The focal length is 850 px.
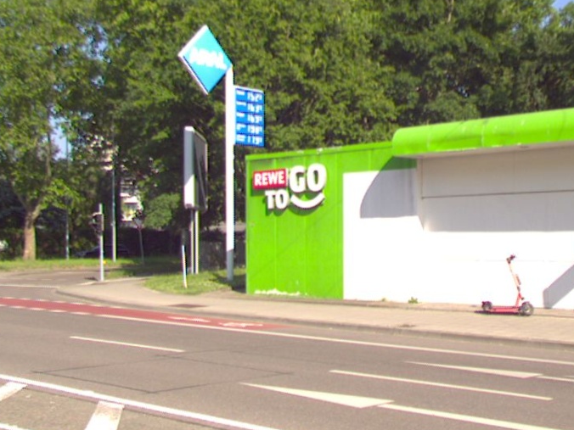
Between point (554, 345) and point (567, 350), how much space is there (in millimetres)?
374

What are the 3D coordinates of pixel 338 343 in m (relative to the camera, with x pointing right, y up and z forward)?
(0.87, -2.07, 13.91)

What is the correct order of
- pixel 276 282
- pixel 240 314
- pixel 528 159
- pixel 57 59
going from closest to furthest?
1. pixel 528 159
2. pixel 240 314
3. pixel 276 282
4. pixel 57 59

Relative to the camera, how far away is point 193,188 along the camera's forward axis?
101ft

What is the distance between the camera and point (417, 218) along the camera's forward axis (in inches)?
766

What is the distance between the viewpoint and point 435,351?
1270cm

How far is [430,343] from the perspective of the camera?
13949 millimetres

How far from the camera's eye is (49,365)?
10.8 m

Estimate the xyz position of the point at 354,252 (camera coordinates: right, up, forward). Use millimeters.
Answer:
(1695, -898, 20707)

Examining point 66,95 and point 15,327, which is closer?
point 15,327

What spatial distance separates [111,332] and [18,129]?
3966cm

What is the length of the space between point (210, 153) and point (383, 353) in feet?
82.6

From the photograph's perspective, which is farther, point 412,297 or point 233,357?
point 412,297

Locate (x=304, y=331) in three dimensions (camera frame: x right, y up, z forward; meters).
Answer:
(0.36, -2.19, 16.44)

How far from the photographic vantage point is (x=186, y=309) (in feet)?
68.8

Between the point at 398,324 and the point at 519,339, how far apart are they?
2954 millimetres

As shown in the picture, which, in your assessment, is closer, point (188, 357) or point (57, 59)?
point (188, 357)

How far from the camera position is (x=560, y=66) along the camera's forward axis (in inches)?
1962

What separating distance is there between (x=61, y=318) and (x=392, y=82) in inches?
861

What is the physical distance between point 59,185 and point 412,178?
41.1 metres

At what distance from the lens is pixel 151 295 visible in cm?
2607

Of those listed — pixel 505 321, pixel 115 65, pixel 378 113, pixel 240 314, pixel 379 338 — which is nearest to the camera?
pixel 379 338

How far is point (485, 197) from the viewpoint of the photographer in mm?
18373
